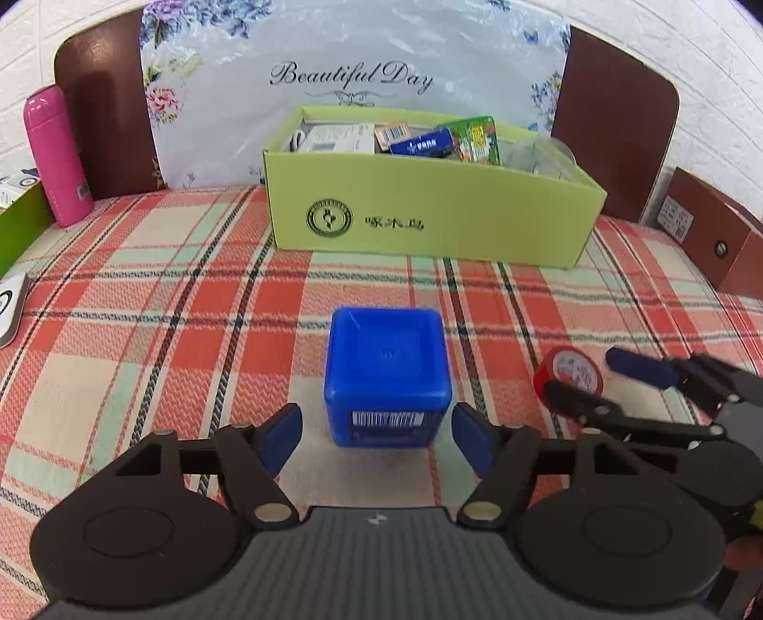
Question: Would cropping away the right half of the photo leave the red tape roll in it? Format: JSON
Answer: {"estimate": "no"}

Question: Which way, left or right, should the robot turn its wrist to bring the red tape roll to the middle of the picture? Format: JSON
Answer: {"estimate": "right"}

